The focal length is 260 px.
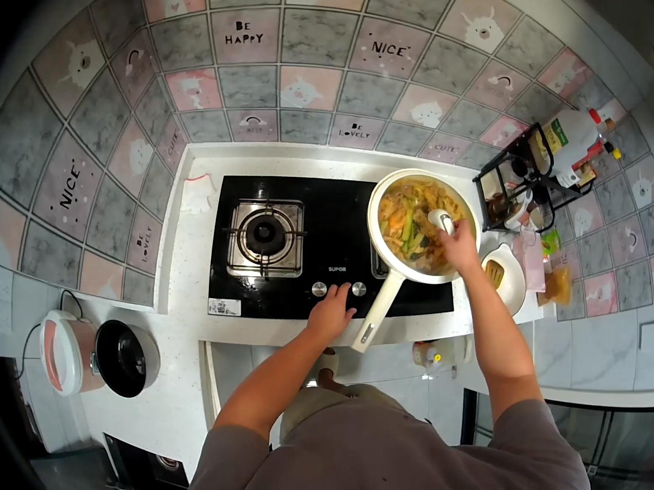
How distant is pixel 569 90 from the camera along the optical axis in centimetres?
36.0

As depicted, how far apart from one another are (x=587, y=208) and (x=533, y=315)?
475mm

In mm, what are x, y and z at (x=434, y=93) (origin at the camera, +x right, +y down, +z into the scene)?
(254, -377, 522)

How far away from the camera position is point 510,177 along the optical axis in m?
0.67

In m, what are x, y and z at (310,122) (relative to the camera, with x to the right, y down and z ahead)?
(-0.051, -0.338, 0.666)

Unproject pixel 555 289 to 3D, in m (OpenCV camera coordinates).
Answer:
(0.857, 0.176, 0.693)

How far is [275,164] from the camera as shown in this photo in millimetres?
785

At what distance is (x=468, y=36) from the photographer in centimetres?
34.0

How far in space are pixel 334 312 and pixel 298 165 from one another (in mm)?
491

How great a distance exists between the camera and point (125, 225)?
1.473 ft

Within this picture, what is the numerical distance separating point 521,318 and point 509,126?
29.54 inches

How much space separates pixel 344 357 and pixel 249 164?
109.3cm

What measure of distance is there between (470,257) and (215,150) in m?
0.78

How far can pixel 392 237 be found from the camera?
62.0cm

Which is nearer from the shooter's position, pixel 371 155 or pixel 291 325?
pixel 291 325

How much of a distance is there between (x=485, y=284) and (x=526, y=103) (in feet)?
1.72

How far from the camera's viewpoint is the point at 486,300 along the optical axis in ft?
1.27

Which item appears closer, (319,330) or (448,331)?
(319,330)

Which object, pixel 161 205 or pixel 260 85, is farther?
pixel 161 205

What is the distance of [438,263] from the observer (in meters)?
0.61

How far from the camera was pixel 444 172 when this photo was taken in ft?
2.77
